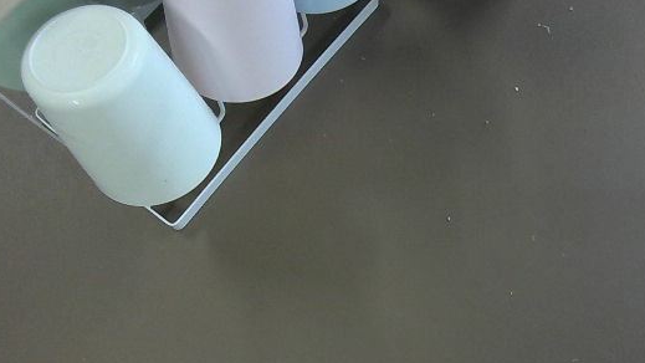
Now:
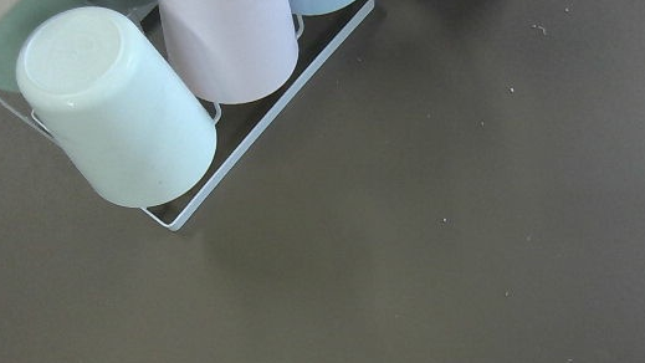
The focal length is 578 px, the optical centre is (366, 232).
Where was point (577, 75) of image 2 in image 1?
[581, 74]
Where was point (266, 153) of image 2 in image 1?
[270, 152]
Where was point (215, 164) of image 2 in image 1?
[219, 163]
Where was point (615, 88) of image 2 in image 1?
[620, 87]
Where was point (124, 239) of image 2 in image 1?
[128, 238]
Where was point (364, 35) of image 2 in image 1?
[368, 34]
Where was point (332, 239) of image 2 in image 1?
[336, 238]
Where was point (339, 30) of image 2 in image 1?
[344, 28]
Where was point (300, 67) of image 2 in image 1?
[304, 66]
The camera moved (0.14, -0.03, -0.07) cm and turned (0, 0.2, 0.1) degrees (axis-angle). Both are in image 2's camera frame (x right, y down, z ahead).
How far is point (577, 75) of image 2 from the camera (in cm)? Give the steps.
In image 1: (581, 74)
Lens distortion: small
Corrected for the turn = (581, 74) rotated by (0, -0.2, -0.1) degrees = (578, 74)
Shift in x = 578 - 577 = 1 px, too small to triangulate
Depth: about 42.8 cm
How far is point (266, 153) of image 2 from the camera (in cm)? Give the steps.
In image 1: (270, 152)
Lens distortion: small
Corrected for the turn = (270, 152) rotated by (0, -0.2, -0.1) degrees = (268, 152)
Shift in x = 268 - 266 = 2 px, too small to triangulate
Depth: about 41.2 cm
